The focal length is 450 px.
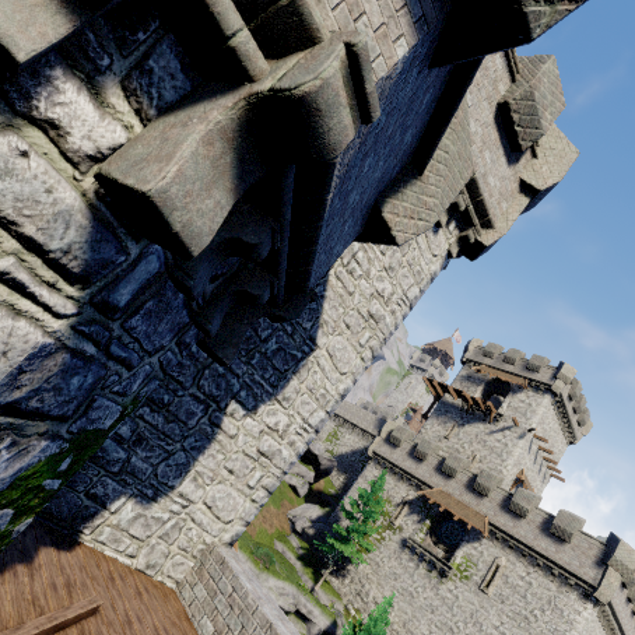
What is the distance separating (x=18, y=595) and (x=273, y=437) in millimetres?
4730

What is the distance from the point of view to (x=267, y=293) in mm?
4473

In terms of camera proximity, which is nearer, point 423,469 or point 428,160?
point 428,160

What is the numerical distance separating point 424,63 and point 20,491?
15.3 feet

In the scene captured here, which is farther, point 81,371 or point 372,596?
point 372,596

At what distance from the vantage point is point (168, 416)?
23.7ft

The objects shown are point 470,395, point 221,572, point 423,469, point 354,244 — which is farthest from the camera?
point 470,395

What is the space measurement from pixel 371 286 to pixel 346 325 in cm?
102

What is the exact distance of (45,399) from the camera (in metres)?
2.91

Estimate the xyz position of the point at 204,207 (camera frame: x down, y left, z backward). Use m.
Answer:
(-0.59, 0.60, -2.32)

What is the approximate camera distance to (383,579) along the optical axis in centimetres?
3718

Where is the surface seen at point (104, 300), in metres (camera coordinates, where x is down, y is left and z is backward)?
(-0.11, 1.34, -2.73)

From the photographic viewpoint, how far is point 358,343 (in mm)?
9690

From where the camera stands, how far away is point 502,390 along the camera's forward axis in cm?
5044

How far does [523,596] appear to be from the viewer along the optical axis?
32274mm

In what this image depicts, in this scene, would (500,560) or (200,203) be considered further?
(500,560)

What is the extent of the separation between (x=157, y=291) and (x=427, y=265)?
831 cm

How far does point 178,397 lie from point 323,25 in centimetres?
616

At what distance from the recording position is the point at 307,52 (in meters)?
2.34

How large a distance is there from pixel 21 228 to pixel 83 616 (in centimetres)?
495

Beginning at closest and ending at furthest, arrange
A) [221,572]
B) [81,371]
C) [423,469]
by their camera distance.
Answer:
[81,371] → [221,572] → [423,469]

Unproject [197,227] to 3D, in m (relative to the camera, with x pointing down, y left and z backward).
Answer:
(-0.48, 0.63, -2.30)

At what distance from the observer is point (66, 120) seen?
214 cm
